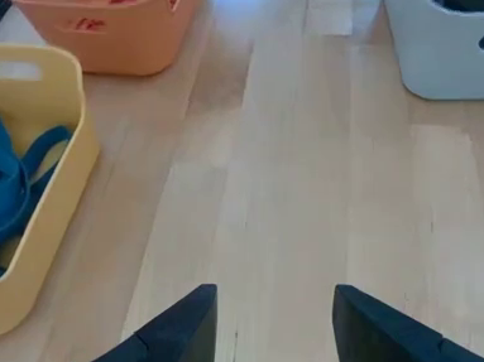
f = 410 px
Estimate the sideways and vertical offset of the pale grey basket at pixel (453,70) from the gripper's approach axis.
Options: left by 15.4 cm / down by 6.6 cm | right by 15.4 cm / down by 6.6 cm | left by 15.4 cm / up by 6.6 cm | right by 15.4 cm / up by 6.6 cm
right by 15.4 cm / up by 6.6 cm
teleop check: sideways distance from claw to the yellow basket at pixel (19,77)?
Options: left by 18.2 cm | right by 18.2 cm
left by 18.2 cm
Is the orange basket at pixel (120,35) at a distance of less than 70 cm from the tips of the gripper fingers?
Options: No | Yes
Yes
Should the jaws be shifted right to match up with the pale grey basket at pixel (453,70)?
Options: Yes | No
Yes
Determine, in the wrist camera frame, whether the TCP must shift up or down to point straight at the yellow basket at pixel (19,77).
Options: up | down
up
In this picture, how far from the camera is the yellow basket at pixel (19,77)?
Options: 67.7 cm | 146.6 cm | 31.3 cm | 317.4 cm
31.3 cm
